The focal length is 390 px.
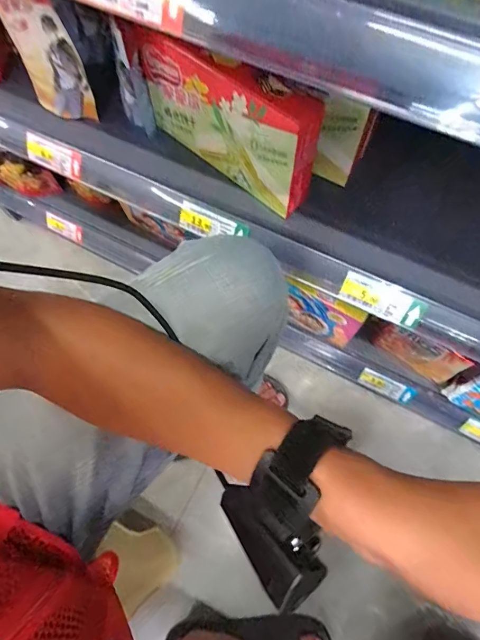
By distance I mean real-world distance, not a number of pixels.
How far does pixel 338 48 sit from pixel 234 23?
6.9 cm

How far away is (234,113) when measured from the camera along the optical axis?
0.403 meters

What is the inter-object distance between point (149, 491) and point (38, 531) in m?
0.378

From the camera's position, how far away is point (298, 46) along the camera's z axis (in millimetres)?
253

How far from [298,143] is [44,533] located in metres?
0.443

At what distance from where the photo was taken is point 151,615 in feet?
2.177

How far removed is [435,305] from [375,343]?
25.2 cm

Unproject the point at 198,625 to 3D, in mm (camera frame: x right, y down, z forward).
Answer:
(-70, 515, 661)

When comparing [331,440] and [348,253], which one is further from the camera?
[348,253]

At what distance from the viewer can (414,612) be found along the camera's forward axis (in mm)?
664

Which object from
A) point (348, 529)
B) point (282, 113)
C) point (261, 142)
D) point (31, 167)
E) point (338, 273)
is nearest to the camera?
point (348, 529)

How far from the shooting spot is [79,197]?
2.705ft

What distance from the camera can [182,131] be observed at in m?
0.504

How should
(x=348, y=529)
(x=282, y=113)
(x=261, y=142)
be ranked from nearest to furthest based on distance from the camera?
(x=348, y=529) < (x=282, y=113) < (x=261, y=142)

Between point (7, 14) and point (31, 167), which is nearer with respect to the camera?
point (7, 14)

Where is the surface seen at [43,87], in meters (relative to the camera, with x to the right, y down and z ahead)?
(-0.260, -0.308, 0.520)

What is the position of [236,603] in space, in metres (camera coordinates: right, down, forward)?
(-0.006, 0.490, 0.680)

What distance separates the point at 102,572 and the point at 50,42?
61.6cm

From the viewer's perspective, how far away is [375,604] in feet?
2.237

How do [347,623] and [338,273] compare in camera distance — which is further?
[347,623]

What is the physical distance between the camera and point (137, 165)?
560mm

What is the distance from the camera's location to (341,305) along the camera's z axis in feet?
1.912

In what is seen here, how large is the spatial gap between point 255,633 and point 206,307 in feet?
2.049
